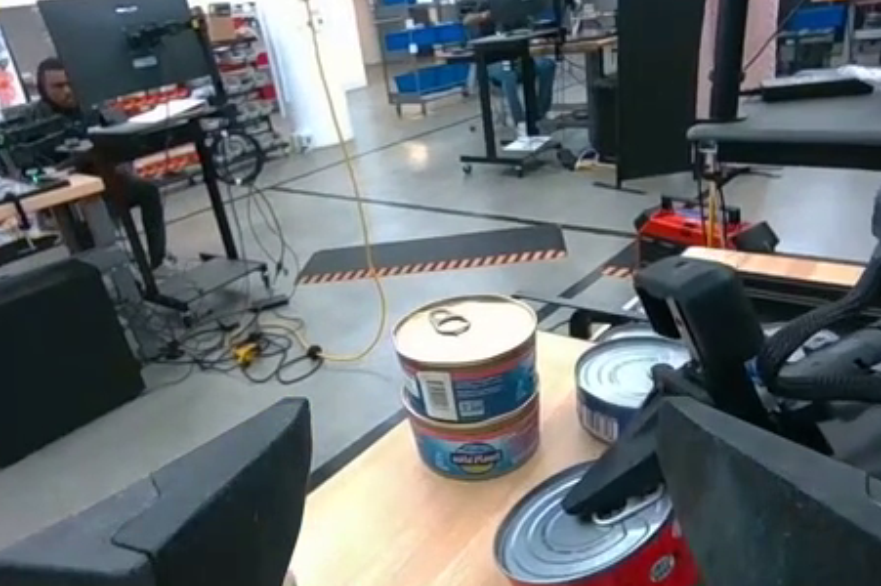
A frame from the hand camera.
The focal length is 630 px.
1. Going 20 cm along the direction the fingers point: short of the silver can lid located at (555, 547) still? Write 1 for yes and 0 for no.
0
2. Going 20 cm along the direction the fingers point: short of the silver-topped can located at (600, 571) still? Write 1 for yes and 0 for no.
0
3. For the silver-topped can located at (600, 571), what's the left/right correction for the gripper? (Unit: centimetres) Positive means left.
-5.3
4. Sideways and up-down adjustment to point the claw at the silver can lid located at (555, 547)? (Unit: centimetres) Count left and up as positive.
(-4.2, -12.8)
